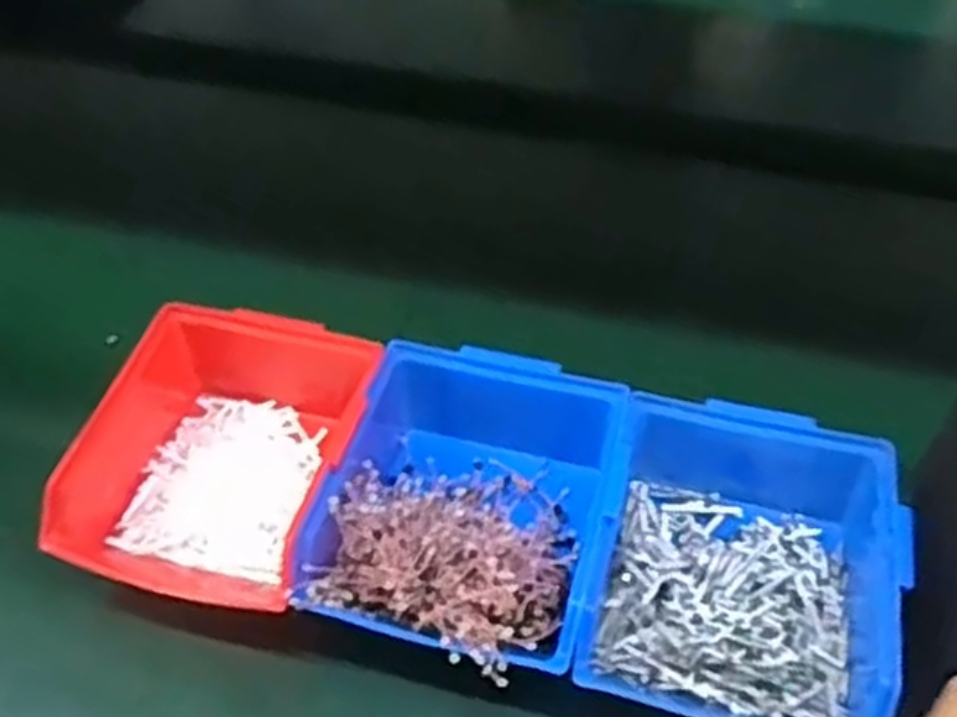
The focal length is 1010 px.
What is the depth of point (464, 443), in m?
0.436
